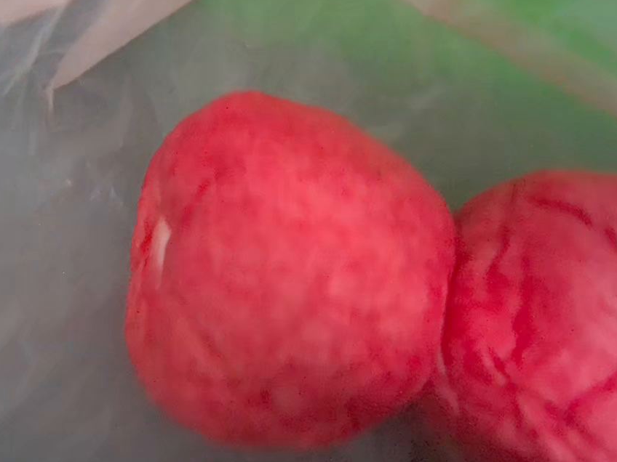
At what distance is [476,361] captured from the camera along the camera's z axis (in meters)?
0.115

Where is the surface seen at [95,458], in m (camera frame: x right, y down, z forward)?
(-0.056, 0.057, 0.124)

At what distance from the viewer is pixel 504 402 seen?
0.112 metres

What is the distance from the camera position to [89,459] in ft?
0.403

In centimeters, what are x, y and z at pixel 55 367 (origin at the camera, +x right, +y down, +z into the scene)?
(-7.2, 3.8, 13.0)

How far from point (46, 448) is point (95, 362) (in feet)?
0.080

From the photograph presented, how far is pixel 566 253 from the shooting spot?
0.120m

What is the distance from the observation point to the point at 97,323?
0.456 ft

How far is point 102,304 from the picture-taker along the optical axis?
14.2cm

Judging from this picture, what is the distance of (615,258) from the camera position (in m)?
0.119

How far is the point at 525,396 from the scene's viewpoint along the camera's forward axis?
11.0 centimetres

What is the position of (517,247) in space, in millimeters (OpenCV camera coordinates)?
(41, 3, 123)

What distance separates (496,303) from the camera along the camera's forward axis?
0.117 meters
